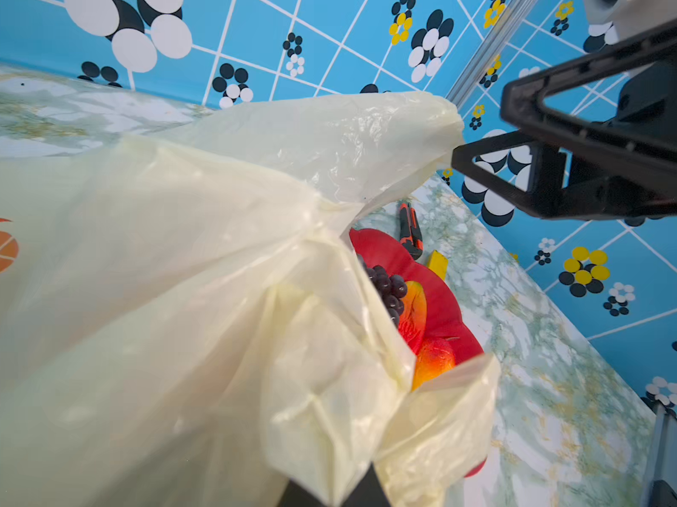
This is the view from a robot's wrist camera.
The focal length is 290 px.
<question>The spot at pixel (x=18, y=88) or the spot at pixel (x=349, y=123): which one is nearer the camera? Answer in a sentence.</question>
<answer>From the camera's viewpoint, the closer of the spot at pixel (x=18, y=88) and the spot at pixel (x=349, y=123) is the spot at pixel (x=349, y=123).</answer>
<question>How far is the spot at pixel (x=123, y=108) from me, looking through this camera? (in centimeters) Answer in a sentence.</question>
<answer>In camera coordinates, the spot at pixel (x=123, y=108) has a depth of 36.4 centimeters.</answer>
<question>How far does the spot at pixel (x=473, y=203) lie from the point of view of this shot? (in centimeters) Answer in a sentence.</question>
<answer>Relative to the camera, the spot at pixel (x=473, y=203) sits at a depth of 78.1 centimeters.</answer>
